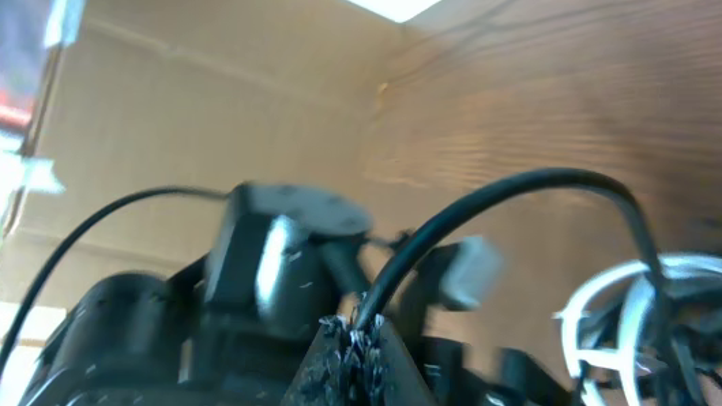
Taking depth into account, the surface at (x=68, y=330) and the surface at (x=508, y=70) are 550 millimetres apart.
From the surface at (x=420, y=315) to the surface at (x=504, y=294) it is 263 millimetres.
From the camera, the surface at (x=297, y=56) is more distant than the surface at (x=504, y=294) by 396 millimetres.
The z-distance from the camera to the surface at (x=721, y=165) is 326 millimetres.
